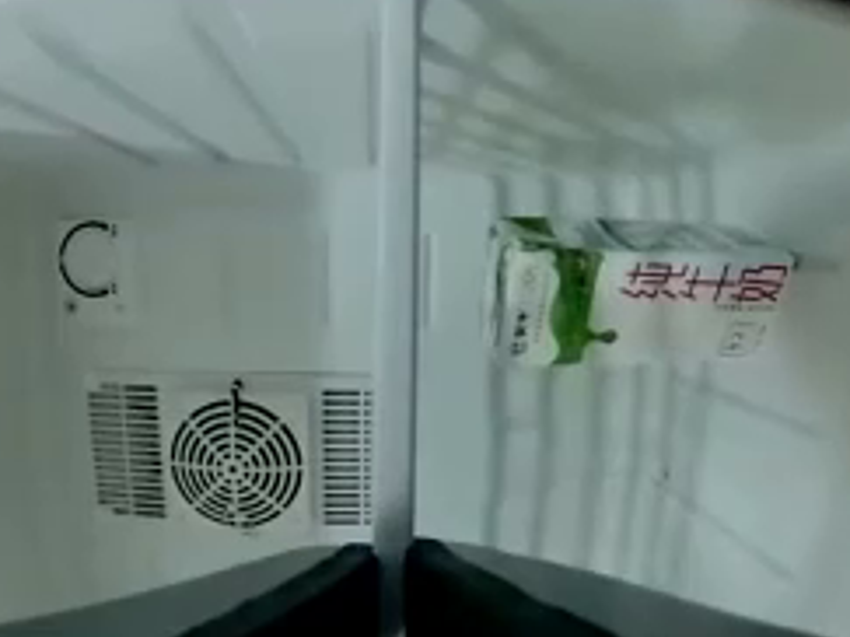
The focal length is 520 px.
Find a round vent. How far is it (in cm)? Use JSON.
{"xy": [239, 460], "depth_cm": 29.4}
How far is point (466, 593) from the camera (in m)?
0.083
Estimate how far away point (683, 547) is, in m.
0.239
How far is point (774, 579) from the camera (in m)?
0.175
